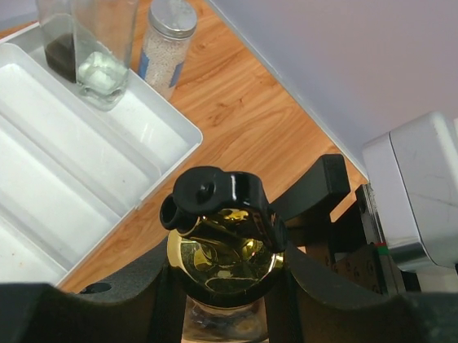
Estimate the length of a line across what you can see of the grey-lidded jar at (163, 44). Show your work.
Actual size ~ 5.3 cm
Opposite edges: (144, 38), (186, 52)
Apparent size = sqrt((186 - 144)**2 + (52 - 38)**2) = 44 px
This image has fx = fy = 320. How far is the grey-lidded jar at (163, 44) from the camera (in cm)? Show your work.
Depth = focal length * actual size / apparent size = 320 * 5.3 / 44 = 38.5 cm
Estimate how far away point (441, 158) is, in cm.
8.2
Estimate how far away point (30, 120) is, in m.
0.41
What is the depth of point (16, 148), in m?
0.39
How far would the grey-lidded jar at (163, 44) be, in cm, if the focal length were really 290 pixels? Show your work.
Depth = focal length * actual size / apparent size = 290 * 5.3 / 44 = 34.9 cm
